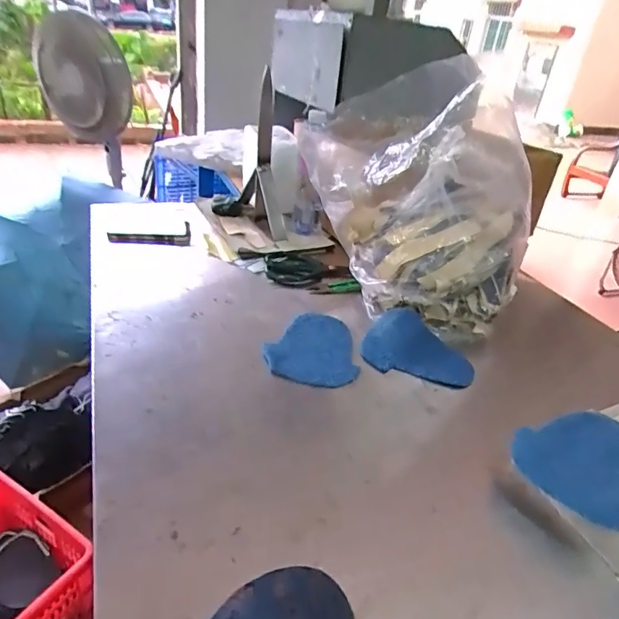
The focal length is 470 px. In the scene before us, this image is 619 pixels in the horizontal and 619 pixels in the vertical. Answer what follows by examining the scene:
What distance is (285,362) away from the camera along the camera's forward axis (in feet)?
2.03

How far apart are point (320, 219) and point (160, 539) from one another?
0.79 m

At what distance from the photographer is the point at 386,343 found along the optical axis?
0.68 m

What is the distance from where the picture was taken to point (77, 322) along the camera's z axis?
170.6cm

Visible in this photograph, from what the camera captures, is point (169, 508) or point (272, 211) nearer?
point (169, 508)

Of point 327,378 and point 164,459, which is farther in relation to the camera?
point 327,378

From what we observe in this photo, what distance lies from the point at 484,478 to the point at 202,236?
0.64 metres

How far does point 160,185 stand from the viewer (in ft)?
7.68

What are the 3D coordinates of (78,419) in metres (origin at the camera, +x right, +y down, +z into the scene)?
(-0.633, 0.302, 1.300)

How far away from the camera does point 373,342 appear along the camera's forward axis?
0.68 meters

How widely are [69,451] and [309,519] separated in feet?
3.48

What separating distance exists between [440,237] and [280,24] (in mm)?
1060

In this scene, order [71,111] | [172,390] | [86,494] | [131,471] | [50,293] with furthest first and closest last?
[71,111] → [50,293] → [86,494] → [172,390] → [131,471]

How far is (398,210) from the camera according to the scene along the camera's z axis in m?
0.74

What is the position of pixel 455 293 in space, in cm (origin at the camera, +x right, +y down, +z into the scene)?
(22.5, -2.4, 72.7)

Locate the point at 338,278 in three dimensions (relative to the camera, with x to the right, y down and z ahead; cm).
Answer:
(5.2, -5.6, 87.0)

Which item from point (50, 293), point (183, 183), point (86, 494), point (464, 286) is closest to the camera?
point (464, 286)

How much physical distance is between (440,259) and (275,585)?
22.99 inches

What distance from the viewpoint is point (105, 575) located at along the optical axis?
379 mm

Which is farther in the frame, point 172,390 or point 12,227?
point 12,227

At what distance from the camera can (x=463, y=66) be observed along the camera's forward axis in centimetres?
72.8

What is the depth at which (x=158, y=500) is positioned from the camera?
430 mm

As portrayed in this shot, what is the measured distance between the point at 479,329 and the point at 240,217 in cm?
57.6
